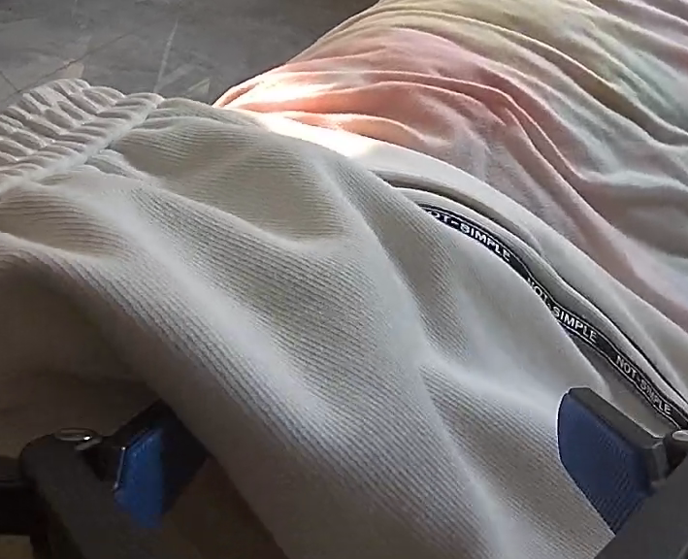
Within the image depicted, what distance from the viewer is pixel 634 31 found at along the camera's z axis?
549mm

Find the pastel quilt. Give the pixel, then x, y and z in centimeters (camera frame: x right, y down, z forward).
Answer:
(652,131), at (23.2, -11.0, 50.2)

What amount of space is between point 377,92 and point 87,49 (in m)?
0.956

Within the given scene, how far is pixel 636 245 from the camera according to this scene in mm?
426

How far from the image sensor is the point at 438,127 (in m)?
0.380

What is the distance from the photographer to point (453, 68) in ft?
1.420

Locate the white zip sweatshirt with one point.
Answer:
(281,308)

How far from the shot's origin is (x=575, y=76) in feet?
1.616

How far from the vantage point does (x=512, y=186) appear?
38.5 centimetres

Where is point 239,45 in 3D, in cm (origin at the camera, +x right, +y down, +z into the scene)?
(-20.3, -44.3, 132.0)

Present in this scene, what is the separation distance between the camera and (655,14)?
58.6 cm

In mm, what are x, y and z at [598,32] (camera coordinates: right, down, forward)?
(202, -196, 529)

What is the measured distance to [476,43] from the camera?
18.76 inches
